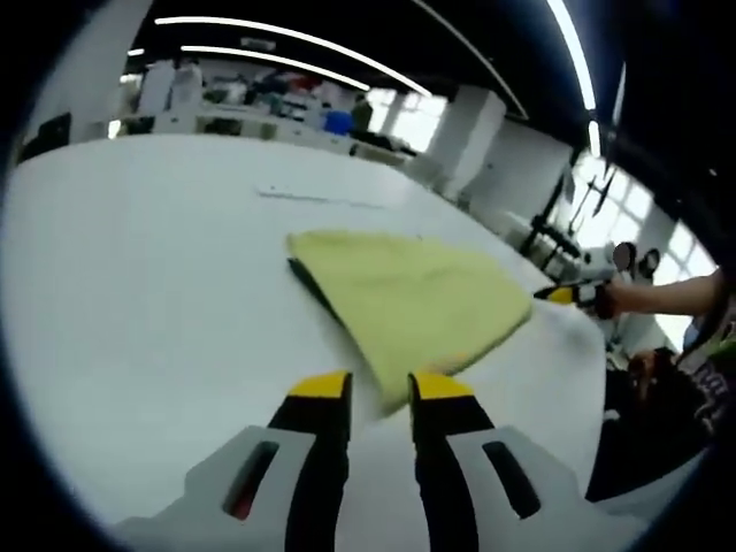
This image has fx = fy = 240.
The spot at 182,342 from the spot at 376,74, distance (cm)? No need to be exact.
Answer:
About 657 cm.
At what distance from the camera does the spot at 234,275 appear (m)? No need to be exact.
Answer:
About 0.19 m.
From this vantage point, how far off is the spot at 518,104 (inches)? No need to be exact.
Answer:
The spot at 518,104 sits about 118 in away.
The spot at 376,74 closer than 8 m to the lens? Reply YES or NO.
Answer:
YES
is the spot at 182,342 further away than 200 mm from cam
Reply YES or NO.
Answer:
NO
